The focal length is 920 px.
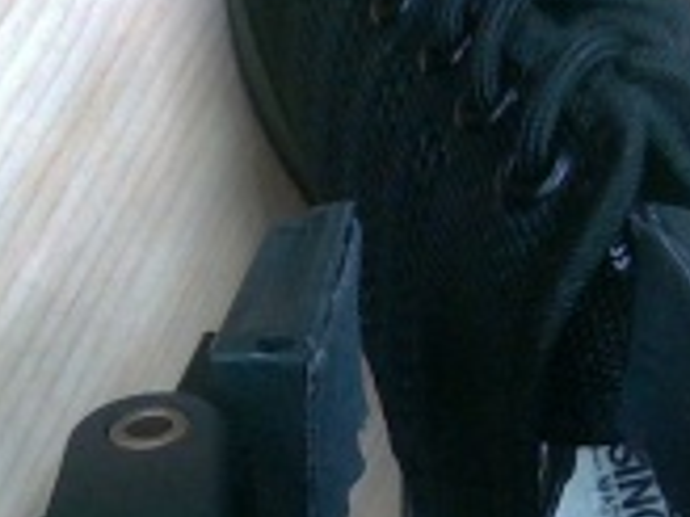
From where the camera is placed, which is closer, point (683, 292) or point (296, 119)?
point (683, 292)

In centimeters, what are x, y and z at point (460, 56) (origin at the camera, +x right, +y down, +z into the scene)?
(1.6, -2.8, 12.5)

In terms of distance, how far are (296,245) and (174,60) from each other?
5.50 inches

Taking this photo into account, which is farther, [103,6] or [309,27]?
[103,6]

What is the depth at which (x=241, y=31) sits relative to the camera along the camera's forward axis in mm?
214

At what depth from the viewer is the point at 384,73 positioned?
14.2 cm

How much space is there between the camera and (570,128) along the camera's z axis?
0.349 ft

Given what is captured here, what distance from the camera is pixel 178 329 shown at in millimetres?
209

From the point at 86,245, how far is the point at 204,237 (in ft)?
0.088

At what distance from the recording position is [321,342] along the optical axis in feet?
0.267

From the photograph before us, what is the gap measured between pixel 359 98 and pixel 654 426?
78 mm

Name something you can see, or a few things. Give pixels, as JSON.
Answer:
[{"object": "laces", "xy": [511, 18]}]

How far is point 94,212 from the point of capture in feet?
0.709

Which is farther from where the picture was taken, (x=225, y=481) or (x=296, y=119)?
(x=296, y=119)

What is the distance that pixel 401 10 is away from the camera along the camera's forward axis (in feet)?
0.468

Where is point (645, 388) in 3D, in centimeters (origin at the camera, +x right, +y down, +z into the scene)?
(3.2, 1.4, 9.6)

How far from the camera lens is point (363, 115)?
15.1 centimetres

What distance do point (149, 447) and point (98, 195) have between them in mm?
154
